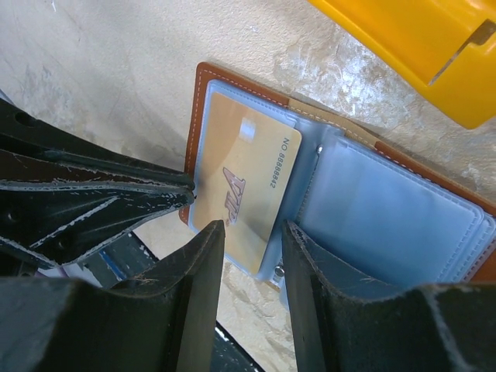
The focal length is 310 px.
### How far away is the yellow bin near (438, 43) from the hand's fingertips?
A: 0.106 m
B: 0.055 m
A

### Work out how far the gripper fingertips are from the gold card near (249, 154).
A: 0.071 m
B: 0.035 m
B

